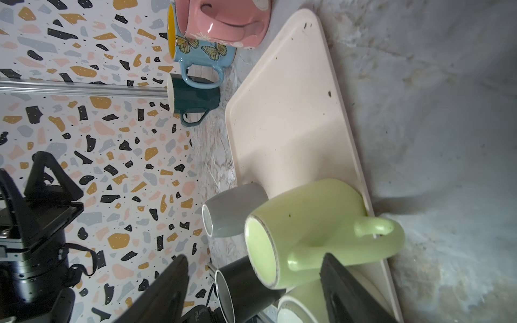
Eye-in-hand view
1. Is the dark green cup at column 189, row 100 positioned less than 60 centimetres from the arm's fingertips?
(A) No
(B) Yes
B
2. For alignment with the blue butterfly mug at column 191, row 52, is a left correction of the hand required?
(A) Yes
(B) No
A
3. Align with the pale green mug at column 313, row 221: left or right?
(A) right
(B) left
A
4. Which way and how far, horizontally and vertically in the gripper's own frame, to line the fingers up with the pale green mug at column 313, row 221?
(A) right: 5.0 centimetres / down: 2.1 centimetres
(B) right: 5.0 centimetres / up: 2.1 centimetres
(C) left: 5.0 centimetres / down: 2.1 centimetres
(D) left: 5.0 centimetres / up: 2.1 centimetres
A
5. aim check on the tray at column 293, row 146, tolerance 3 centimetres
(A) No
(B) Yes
A
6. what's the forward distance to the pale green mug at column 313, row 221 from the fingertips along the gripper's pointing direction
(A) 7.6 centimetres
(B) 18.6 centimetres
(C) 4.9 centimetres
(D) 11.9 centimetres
C
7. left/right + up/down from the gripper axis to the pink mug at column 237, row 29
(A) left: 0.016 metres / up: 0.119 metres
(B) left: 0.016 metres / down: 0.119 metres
A
